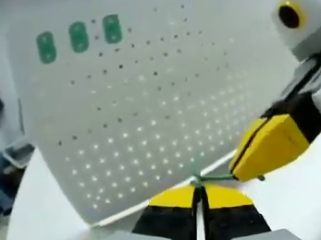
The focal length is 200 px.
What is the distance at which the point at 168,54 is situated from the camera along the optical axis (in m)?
0.311

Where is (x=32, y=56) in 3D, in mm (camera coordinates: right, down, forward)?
(-186, -79, 226)

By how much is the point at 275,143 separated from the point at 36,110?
0.949 feet

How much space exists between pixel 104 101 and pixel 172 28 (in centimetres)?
16.2

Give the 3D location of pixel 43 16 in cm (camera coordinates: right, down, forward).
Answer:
(-17.6, -13.6, 21.6)

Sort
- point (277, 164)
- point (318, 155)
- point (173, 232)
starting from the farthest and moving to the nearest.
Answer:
point (318, 155), point (277, 164), point (173, 232)

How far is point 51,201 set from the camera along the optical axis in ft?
1.384

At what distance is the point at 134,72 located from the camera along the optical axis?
0.295m

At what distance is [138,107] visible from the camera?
1.022 ft

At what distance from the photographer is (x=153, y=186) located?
35.7cm

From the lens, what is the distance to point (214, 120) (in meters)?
0.383

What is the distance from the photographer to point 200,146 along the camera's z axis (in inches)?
15.07

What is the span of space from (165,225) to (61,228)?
0.388 meters

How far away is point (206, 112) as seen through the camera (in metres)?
0.371

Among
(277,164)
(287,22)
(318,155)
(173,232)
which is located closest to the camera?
(173,232)

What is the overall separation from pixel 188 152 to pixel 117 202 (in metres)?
0.167

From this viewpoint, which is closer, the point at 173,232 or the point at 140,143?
the point at 173,232

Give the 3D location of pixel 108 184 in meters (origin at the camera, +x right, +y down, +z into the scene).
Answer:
(-0.091, 0.111, 0.319)

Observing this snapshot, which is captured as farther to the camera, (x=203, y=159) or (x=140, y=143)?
(x=203, y=159)

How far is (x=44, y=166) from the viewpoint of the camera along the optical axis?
2.045 feet

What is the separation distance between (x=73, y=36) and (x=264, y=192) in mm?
395

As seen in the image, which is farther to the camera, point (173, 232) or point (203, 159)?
point (203, 159)

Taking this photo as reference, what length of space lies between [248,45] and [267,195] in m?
0.316
